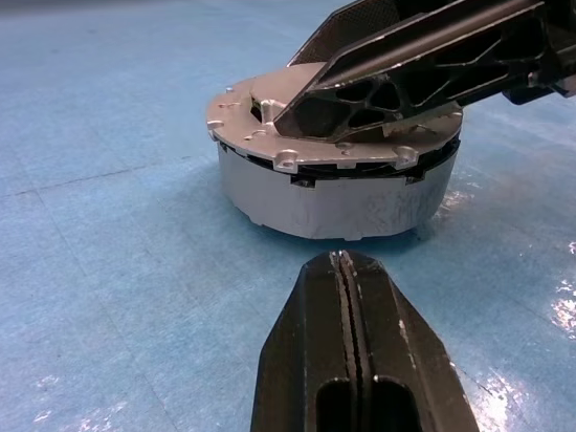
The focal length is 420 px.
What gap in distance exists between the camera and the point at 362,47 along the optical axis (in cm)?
11.0

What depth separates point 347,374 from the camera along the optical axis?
0.06 metres

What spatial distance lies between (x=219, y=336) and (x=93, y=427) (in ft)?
0.13

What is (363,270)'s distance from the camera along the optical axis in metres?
0.08

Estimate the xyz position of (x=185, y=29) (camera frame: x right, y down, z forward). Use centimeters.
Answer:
(-9.6, -17.6, 38.6)

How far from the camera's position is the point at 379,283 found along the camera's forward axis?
79 millimetres

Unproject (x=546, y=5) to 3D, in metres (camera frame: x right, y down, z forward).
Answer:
(0.068, -0.056, 0.104)

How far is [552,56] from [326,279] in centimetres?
8.5

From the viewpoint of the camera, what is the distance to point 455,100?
0.11 meters

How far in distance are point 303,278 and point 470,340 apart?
0.07 metres

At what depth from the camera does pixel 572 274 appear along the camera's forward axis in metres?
0.15

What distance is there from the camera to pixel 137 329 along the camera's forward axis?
125 mm

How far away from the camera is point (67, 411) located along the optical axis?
106mm

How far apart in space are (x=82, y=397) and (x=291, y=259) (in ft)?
0.25

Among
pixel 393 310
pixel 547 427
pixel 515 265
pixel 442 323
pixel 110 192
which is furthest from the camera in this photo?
pixel 110 192

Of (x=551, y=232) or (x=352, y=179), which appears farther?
(x=551, y=232)

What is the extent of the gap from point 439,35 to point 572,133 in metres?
0.20

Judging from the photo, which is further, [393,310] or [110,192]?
[110,192]

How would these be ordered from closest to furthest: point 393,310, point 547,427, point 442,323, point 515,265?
point 393,310 < point 547,427 < point 442,323 < point 515,265

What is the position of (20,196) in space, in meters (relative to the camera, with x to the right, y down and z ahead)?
(-0.114, -0.008, 0.176)

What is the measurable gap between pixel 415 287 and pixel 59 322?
0.379 ft

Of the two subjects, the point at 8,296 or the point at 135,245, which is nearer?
the point at 8,296

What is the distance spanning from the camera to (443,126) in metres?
0.14
